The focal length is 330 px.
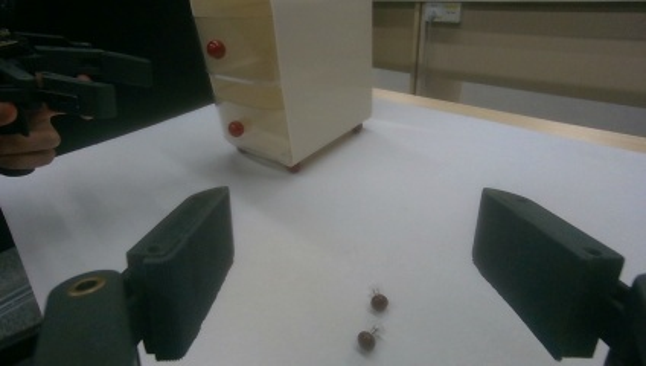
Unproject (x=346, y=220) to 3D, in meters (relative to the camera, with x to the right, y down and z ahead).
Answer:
(0.022, 0.033, 0.297)

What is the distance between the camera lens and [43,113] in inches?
10.90

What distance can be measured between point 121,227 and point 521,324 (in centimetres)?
33.7

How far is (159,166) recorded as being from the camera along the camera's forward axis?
0.412 metres

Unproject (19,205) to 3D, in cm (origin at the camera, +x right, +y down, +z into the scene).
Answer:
(-33.5, 2.4, 36.3)

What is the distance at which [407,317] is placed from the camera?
21.1cm

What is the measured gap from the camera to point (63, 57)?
0.268 meters

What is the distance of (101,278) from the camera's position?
0.215 feet

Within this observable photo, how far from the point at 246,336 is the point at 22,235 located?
0.268m

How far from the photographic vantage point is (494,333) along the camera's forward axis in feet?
0.647

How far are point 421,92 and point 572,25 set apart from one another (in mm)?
612

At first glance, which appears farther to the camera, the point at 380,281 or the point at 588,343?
the point at 380,281

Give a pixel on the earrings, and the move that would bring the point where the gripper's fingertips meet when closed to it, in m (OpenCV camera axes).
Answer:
(378, 302), offset (0.028, 0.072, 0.105)

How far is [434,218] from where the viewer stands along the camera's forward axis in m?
0.289

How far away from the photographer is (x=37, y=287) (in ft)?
0.853

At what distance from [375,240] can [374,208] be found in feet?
0.143

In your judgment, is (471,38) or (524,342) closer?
(524,342)

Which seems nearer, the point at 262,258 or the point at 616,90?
the point at 262,258
